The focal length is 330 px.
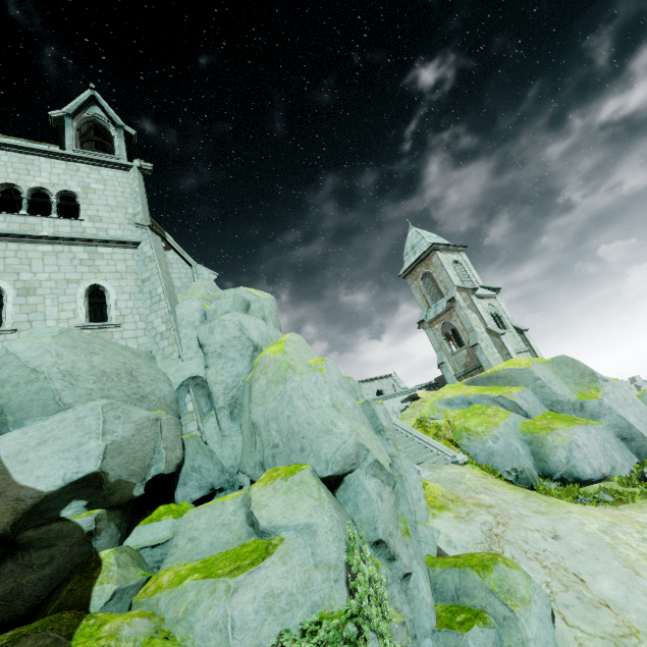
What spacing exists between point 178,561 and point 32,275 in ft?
39.3

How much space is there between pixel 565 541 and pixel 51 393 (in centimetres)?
1508

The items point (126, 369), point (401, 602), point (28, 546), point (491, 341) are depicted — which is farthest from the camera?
point (491, 341)

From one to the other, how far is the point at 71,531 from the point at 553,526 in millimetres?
13583

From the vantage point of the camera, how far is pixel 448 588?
8.60m

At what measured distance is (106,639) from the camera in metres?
5.01

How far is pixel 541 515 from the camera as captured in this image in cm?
1134

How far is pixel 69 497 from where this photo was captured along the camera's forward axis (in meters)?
6.98

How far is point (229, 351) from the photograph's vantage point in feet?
39.7

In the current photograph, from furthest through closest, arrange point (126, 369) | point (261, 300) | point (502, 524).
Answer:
point (261, 300), point (502, 524), point (126, 369)

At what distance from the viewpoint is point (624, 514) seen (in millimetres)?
12894

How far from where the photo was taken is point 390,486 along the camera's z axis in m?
8.47

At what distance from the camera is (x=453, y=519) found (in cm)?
1107

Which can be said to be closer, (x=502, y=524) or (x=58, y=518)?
(x=58, y=518)

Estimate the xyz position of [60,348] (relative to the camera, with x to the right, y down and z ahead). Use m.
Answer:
(-6.92, 0.68, 8.60)

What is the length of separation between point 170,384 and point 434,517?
10312mm

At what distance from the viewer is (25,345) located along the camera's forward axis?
8.36 metres

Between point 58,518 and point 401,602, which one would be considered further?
point 401,602

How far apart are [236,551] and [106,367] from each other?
6.29m

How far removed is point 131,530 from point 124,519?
0.33 m

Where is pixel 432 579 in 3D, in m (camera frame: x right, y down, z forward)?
(2.99, 7.01, 8.93)

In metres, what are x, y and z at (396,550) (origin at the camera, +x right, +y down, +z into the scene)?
(1.79, 5.52, 7.92)

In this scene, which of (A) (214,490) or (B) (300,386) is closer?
(B) (300,386)
